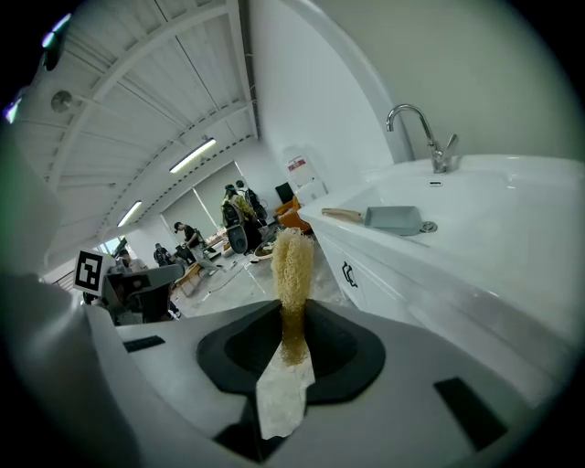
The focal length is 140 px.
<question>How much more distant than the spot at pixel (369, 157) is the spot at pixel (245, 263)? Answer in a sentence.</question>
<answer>My estimate is 211.6 centimetres.</answer>
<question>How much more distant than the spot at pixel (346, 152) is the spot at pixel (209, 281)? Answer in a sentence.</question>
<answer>My estimate is 198.1 centimetres.</answer>
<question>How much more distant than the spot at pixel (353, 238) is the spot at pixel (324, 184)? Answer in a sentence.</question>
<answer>My estimate is 118.4 centimetres.</answer>
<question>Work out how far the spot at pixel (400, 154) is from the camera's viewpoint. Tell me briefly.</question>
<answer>Somewhere near 53.6 centimetres.</answer>
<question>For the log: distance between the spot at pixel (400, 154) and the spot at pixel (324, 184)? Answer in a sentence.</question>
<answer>It comes to 96.9 centimetres.</answer>
